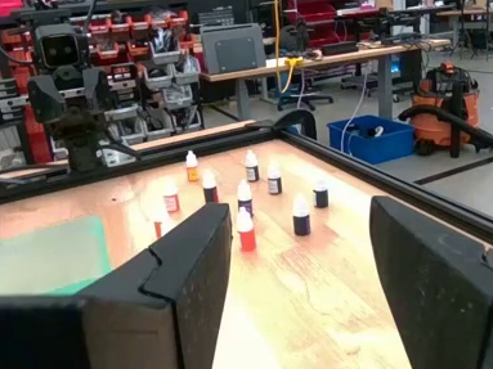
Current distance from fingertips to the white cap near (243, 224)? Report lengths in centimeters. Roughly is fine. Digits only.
35
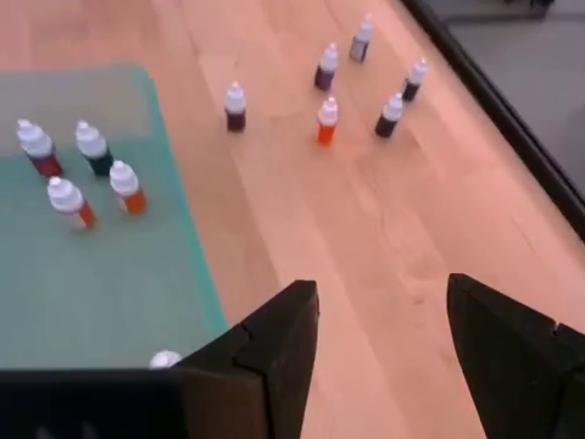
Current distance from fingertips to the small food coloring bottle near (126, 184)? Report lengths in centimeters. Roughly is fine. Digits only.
24
